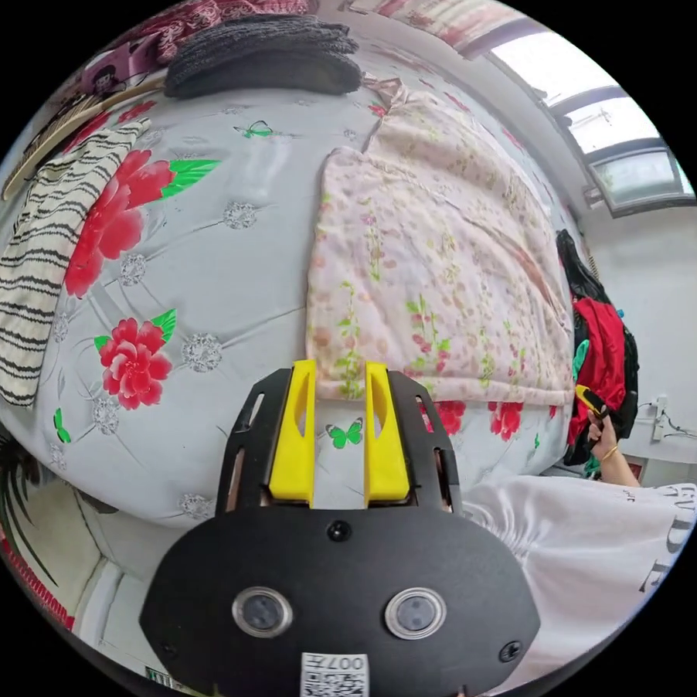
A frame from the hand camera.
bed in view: yes
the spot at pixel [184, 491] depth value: 12.2 centimeters
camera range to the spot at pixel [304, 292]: 18.1 centimeters
